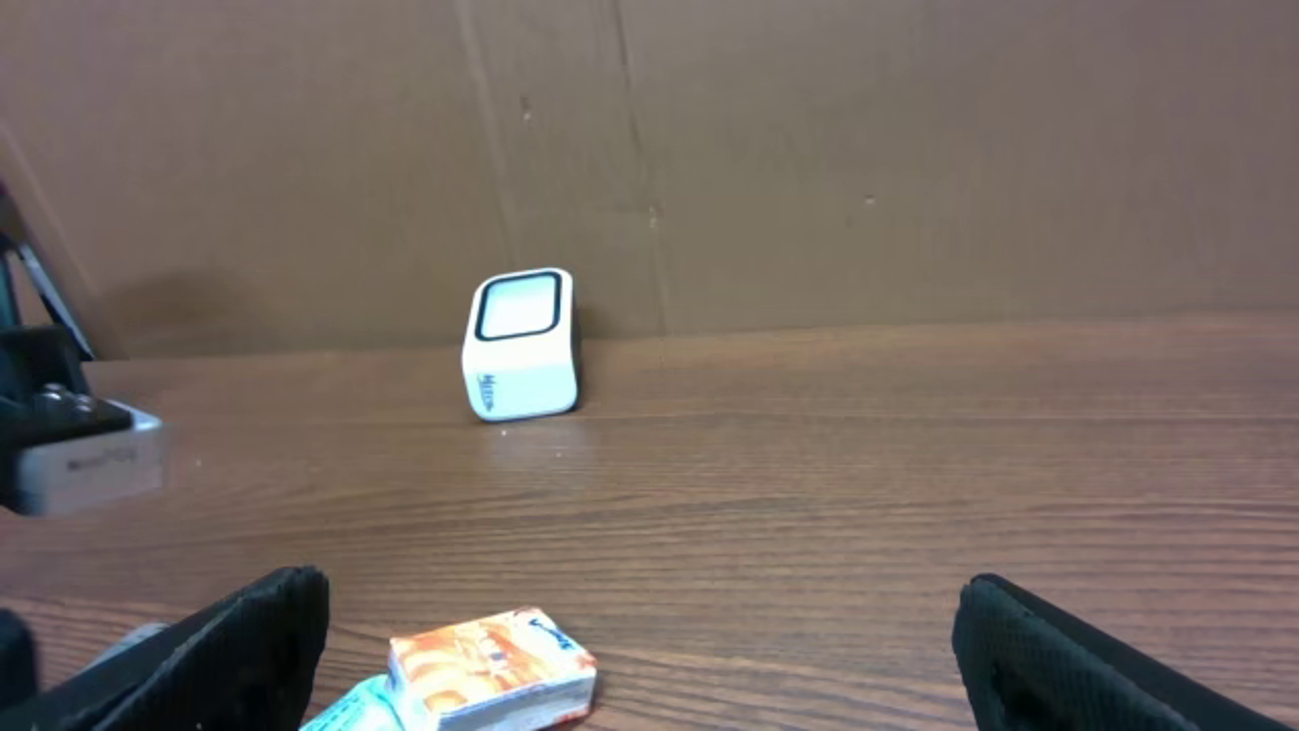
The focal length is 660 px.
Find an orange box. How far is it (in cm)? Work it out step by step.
Pixel: (494, 673)
Edges: (394, 700), (590, 655)
Size in the image = sqrt((590 - 394)**2 + (700 - 655)**2) = 201 px
Real size ~ 8.0 cm
Distance = focal length * real size / size in the image = 660 * 8.0 / 201 = 26.3 cm
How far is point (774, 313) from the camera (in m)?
0.616
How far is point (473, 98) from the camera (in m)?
0.597
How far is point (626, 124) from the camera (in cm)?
57.3
